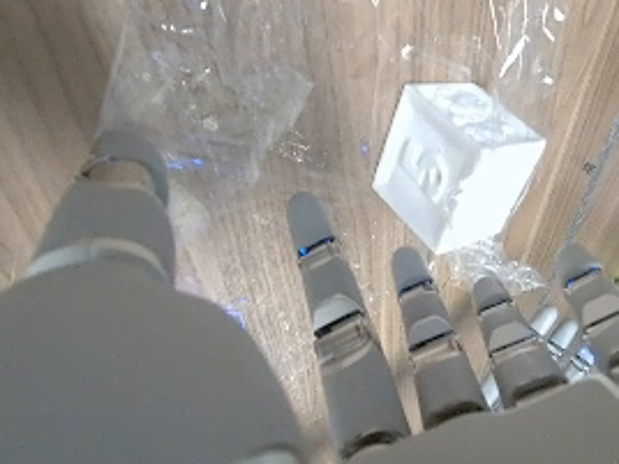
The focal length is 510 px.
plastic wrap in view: Yes
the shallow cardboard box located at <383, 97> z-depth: Shallow cardboard box not visible
